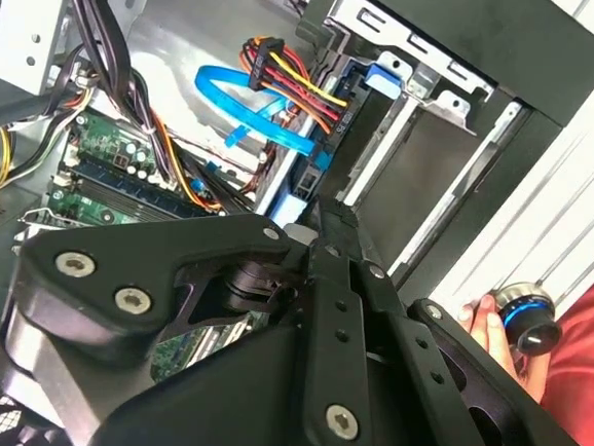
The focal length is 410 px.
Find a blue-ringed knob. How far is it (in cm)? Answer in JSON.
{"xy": [526, 320], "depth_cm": 41.8}
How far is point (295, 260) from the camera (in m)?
0.12
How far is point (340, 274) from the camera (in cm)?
11.4
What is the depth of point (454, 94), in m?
0.19
